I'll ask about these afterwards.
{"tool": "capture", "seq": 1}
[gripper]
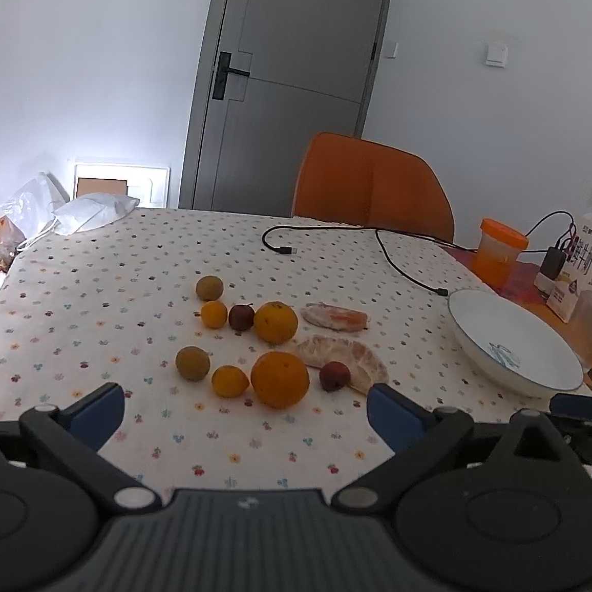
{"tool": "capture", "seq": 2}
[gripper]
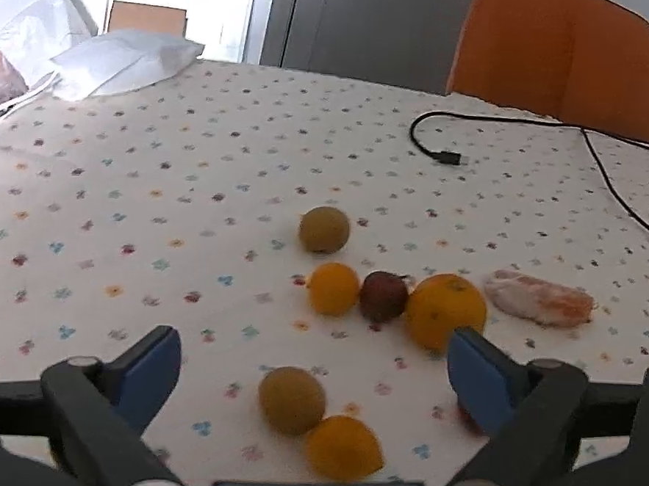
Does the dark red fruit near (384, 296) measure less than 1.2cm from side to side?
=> No
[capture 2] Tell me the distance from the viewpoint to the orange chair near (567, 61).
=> Around 82.5cm
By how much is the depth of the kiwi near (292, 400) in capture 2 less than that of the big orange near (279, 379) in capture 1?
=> 7.1cm
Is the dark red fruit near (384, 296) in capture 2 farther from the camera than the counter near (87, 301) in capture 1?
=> No
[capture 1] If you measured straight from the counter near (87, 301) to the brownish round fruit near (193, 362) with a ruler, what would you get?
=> Around 14.4cm
